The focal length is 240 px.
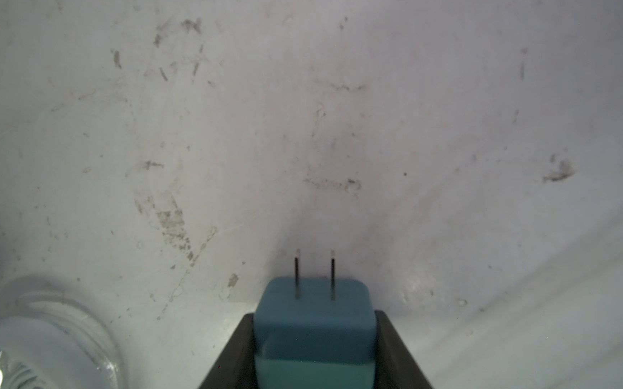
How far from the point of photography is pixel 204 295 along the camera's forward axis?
11.2 cm

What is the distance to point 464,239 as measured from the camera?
9.4cm

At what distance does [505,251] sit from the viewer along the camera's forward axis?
0.094 m

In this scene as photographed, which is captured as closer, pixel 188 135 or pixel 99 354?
pixel 188 135

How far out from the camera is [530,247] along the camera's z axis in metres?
0.092

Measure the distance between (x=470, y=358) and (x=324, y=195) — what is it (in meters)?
0.087

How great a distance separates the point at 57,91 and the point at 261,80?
3.64 inches

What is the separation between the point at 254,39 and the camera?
0.092 m

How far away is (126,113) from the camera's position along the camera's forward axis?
0.103m

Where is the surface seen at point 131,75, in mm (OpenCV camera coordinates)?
(-76, -47, 100)

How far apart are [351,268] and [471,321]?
5.1cm

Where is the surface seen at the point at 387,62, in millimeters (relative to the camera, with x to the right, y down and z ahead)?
(28, -46, 89)

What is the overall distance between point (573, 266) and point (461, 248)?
1.61 inches

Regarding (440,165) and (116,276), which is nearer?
(440,165)

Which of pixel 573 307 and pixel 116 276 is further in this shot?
pixel 116 276

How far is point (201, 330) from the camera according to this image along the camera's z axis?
0.116m

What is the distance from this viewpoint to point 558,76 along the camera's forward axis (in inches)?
3.28
